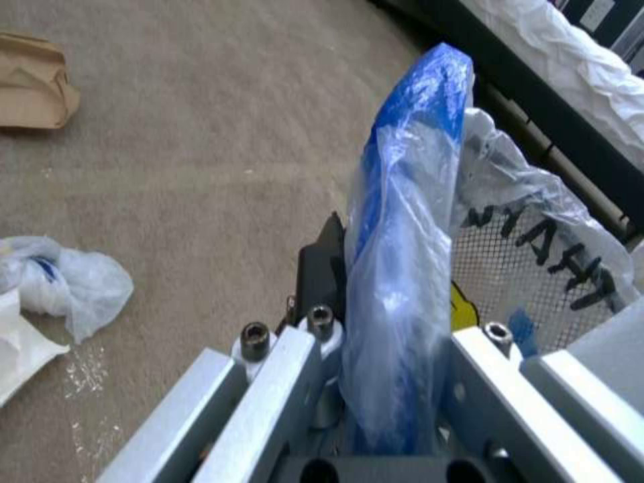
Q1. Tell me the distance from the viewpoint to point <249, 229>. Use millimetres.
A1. 594

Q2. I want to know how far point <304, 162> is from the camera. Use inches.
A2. 31.6

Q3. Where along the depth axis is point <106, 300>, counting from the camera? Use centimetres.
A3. 38.4

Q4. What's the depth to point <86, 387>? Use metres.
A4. 0.349

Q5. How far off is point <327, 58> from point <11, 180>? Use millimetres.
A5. 1092

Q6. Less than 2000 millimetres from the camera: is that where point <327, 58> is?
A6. yes

